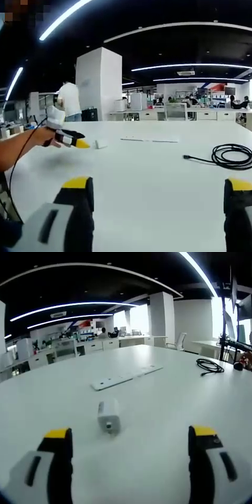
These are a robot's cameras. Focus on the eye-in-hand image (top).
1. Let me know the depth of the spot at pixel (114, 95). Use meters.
3.591m
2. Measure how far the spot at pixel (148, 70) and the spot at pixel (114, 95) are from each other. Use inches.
114.9in
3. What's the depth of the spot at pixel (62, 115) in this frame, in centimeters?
42.2cm
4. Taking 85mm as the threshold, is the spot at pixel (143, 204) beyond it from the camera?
yes
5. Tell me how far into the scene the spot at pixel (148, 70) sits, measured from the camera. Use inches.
217.0in
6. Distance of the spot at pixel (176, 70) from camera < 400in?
yes
